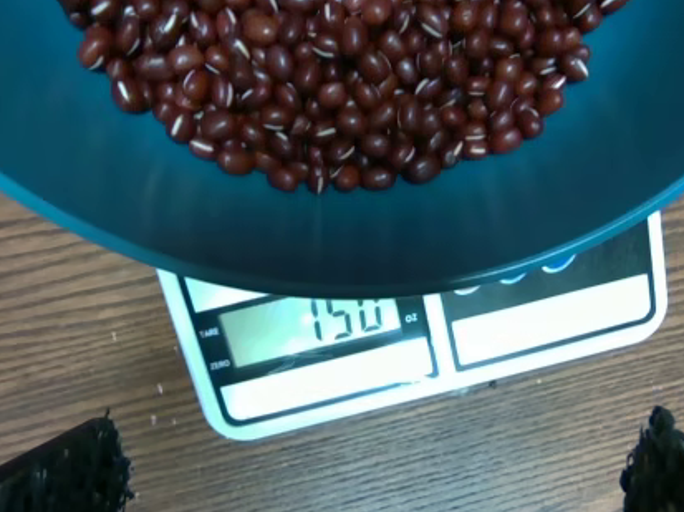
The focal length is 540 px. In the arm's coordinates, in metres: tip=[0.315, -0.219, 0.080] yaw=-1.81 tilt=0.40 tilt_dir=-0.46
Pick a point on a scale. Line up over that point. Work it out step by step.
Scale: pixel (522, 335)
Spot straight below the gripper: (365, 356)
Error right in the picture ≈ 0.050 m
Error up in the picture ≈ 0.006 m
Picture right, in the arm's axes = (cos(yaw), sin(yaw)) = (cos(-1.81), sin(-1.81)) = (-0.237, -0.972)
Picture up, in the arm's axes = (-sin(yaw), cos(yaw)) = (0.972, -0.237)
Move = error right × picture right + error up × picture up = 0.050 × (-0.237, -0.972) + 0.006 × (0.972, -0.237) = (-0.006, -0.050) m
Target = tip + move = (0.315, -0.219) + (-0.006, -0.050) = (0.309, -0.269) m
Distance to move = √((-0.006)² + (-0.050)²) = 0.050 m
Already lined up (within 0.02 m)? 0.050 ≥ 0.02, so no
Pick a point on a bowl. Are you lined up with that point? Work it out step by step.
Bowl: pixel (353, 226)
Spot straight below the gripper: (365, 356)
Error right in the picture ≈ -0.006 m
Error up in the picture ≈ 0.040 m
Picture right, in the arm's axes = (cos(yaw), sin(yaw)) = (cos(-1.81), sin(-1.81)) = (-0.237, -0.972)
Picture up, in the arm's axes = (-sin(yaw), cos(yaw)) = (0.972, -0.237)
Move = error right × picture right + error up × picture up = -0.006 × (-0.237, -0.972) + 0.040 × (0.972, -0.237) = (0.040, -0.004) m
Target = tip + move = (0.315, -0.219) + (0.040, -0.004) = (0.355, -0.223) m
Distance to move = √(0.040² + (-0.004)²) = 0.040 m
Lined up (within 0.02 m)? 0.040 ≥ 0.02, so no
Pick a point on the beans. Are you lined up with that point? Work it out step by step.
Beans: pixel (338, 62)
Spot straight below the gripper: (365, 356)
Error right in the picture ≈ -0.009 m
Error up in the picture ≈ 0.077 m
Picture right, in the arm's axes = (cos(yaw), sin(yaw)) = (cos(-1.81), sin(-1.81)) = (-0.237, -0.972)
Picture up, in the arm's axes = (-sin(yaw), cos(yaw)) = (0.972, -0.237)
Move = error right × picture right + error up × picture up = -0.009 × (-0.237, -0.972) + 0.077 × (0.972, -0.237) = (0.077, -0.010) m
Target = tip + move = (0.315, -0.219) + (0.077, -0.010) = (0.392, -0.229) m
Distance to move = √(0.077² + (-0.010)²) = 0.078 m
Lined up (within 0.02 m)? 0.078 ≥ 0.02, so no
